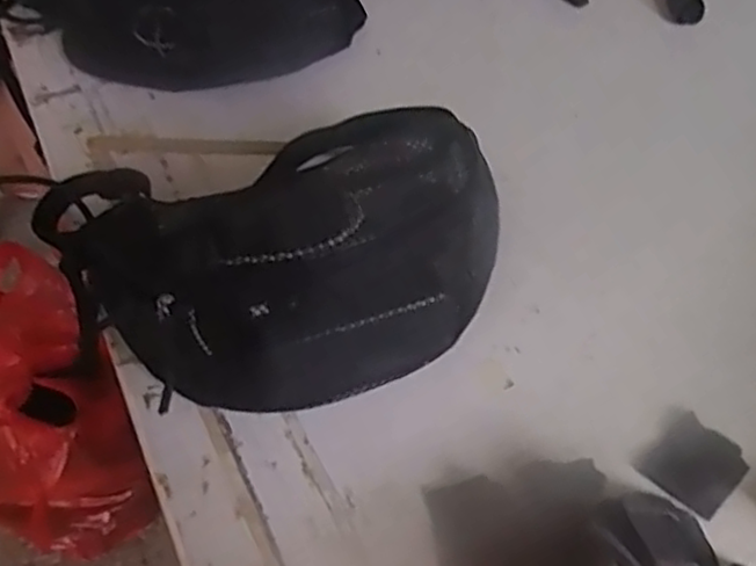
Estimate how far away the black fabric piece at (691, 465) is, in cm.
47.3
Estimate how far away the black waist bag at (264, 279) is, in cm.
51.9
